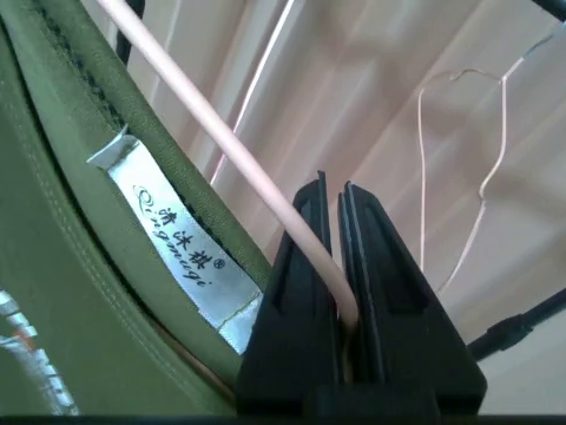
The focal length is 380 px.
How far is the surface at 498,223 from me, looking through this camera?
67.8 centimetres
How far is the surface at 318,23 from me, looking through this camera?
65.9 centimetres
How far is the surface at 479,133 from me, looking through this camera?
62.2 centimetres
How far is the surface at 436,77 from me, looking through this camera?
60.8 centimetres
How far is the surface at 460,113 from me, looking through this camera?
62.3 centimetres
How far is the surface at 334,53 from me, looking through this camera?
67.3 centimetres
